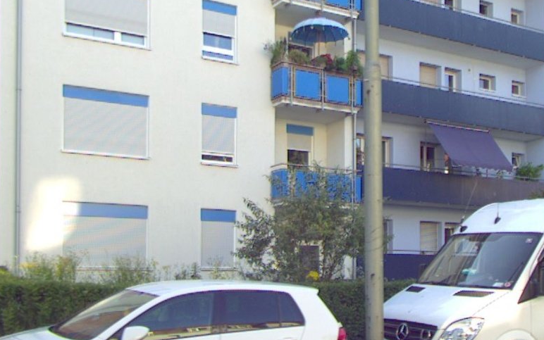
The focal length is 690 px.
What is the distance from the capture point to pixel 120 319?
20.2 ft

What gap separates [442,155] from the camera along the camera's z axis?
26.0 meters

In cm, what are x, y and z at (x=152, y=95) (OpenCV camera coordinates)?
(-321, -191, 1914)

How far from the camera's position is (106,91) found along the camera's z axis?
61.1 feet

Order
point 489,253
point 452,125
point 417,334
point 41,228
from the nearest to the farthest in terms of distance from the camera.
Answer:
point 417,334 < point 489,253 < point 41,228 < point 452,125

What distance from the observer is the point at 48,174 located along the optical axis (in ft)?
57.5

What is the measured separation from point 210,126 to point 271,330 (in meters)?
13.4

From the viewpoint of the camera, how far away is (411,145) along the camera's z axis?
24.8 metres

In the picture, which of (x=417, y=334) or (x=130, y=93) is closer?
(x=417, y=334)

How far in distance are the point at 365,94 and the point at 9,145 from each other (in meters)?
11.4

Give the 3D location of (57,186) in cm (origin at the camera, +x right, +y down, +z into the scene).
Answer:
(-537, 43, 1758)

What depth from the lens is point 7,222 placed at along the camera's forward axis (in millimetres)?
16904

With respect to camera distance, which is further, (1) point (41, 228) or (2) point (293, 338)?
(1) point (41, 228)

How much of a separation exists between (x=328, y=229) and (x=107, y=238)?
7250mm

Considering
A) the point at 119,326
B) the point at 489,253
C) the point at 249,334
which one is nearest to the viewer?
the point at 119,326

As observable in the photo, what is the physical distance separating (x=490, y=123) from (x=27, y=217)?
16.5m

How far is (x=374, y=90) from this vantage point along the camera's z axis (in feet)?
28.1

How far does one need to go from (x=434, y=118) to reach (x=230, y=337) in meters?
18.8

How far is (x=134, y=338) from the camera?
6233 mm

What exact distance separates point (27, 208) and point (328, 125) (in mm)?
9928

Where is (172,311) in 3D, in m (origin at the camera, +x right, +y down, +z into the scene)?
(-0.98, 1.34, 6.74)

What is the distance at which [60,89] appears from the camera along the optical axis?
17996 mm

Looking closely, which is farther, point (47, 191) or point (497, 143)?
point (497, 143)
